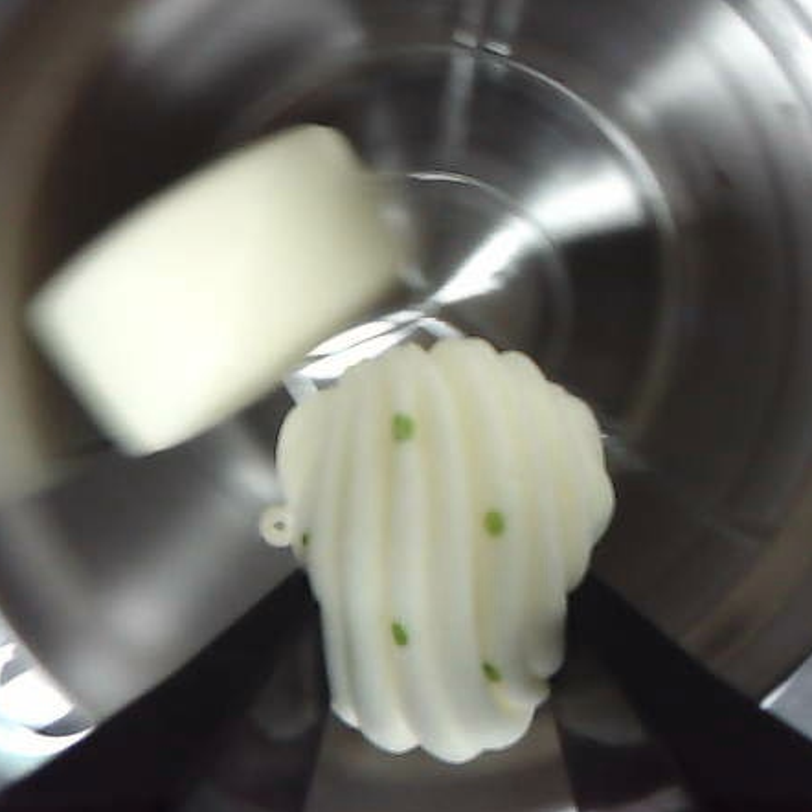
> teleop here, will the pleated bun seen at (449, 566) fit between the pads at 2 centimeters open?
Nope
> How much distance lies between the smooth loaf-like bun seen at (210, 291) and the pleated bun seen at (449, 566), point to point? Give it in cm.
Around 6.5 centimeters
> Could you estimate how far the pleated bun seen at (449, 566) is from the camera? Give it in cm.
Around 10.1 centimeters
